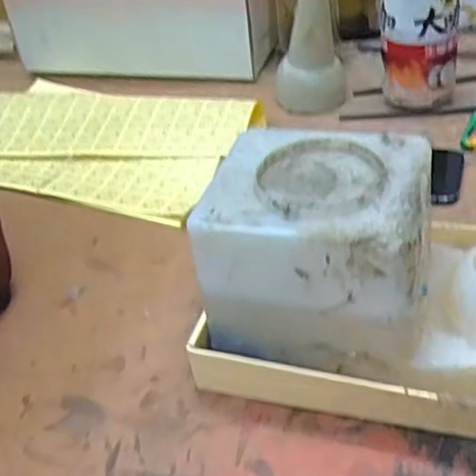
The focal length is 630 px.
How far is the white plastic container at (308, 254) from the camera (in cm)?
36.3
